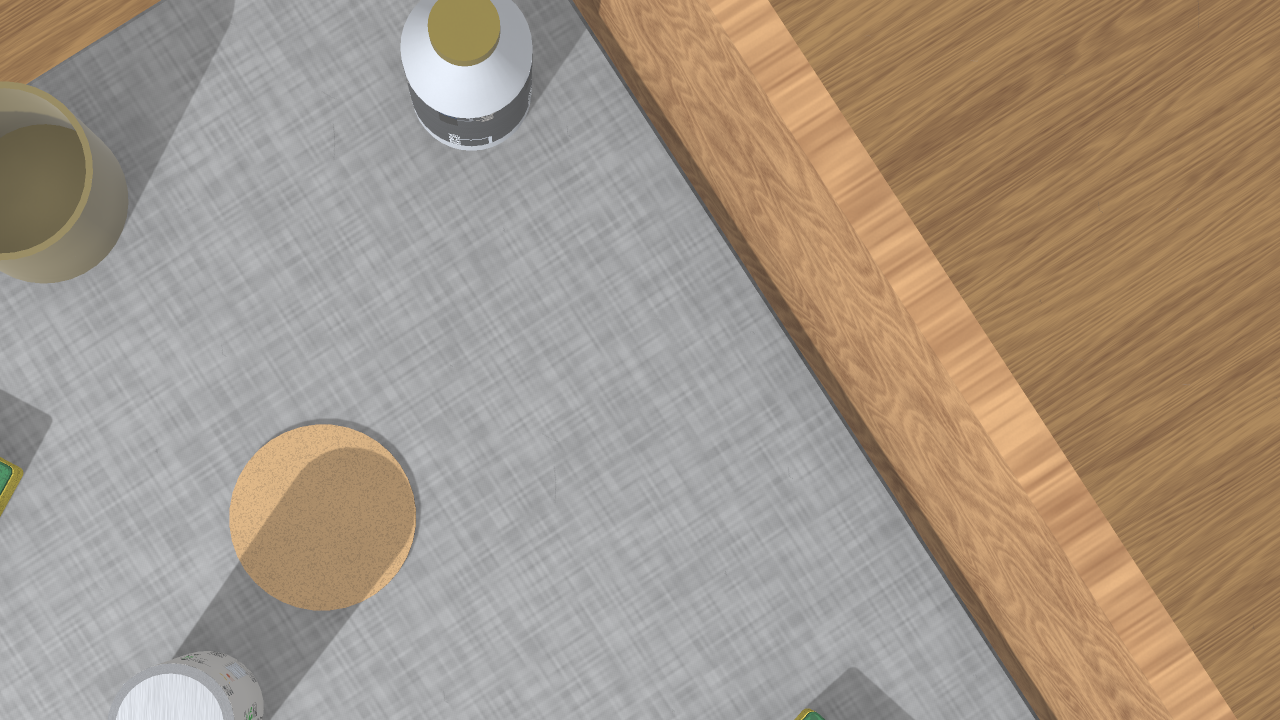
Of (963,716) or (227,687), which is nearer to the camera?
(227,687)

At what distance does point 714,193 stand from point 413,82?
0.631 feet

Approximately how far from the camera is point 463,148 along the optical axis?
1.267 metres

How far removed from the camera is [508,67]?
1146mm

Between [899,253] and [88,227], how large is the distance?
38.6 cm

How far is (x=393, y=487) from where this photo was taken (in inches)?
49.46

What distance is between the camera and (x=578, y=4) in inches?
52.60

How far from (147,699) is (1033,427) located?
1.270 ft

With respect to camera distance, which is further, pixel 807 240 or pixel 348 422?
pixel 348 422

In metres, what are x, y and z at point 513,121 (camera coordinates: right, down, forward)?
(-0.058, -0.110, 1.237)

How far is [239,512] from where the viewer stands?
1.252 metres

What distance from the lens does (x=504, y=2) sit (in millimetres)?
1154

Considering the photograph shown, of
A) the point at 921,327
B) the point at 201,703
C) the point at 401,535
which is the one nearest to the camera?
the point at 921,327

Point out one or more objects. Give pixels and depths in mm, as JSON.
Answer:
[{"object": "bottle", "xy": [468, 70], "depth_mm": 1132}]

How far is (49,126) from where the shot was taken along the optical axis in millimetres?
1261

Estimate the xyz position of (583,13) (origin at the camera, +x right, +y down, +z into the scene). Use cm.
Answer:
(-2.8, -17.3, 133.9)

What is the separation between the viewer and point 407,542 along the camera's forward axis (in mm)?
1255

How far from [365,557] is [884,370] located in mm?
274
